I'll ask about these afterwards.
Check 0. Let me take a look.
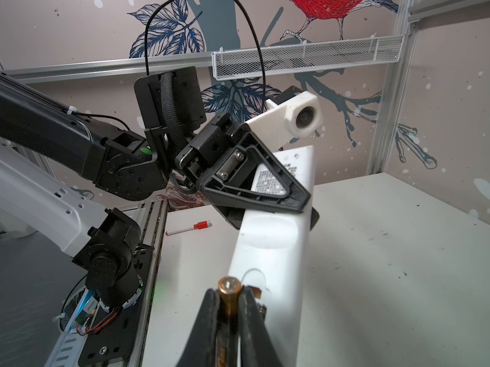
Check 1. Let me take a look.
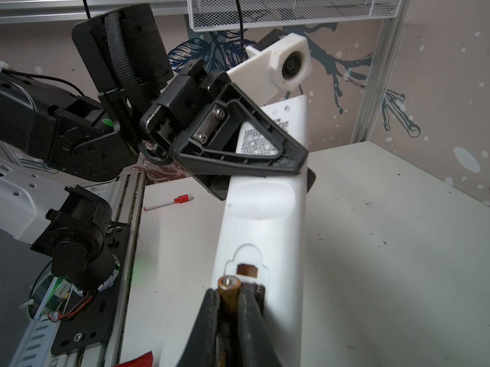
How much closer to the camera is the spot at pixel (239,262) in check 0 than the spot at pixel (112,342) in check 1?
134 mm
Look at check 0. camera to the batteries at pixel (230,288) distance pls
91 mm
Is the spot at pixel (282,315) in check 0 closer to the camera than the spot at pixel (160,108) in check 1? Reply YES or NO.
YES
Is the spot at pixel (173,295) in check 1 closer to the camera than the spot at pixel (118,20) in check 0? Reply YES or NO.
YES
